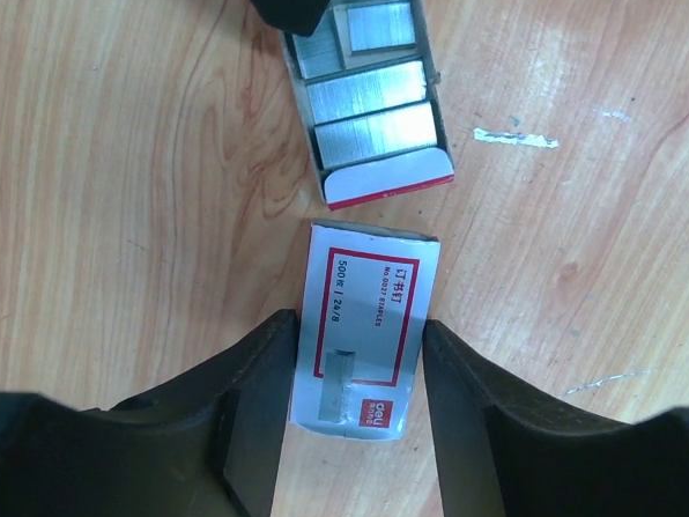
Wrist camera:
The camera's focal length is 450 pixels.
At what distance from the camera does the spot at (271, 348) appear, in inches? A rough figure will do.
It's about 4 inches away.

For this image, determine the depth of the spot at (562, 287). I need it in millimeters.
It's 146 millimeters away.

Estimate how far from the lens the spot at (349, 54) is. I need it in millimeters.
Depth: 125 millimeters.

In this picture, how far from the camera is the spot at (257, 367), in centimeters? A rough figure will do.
I'd estimate 10 centimeters.

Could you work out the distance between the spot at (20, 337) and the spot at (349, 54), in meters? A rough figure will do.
Roughly 0.14 meters in a straight line.

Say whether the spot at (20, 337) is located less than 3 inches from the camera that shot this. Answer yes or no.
no

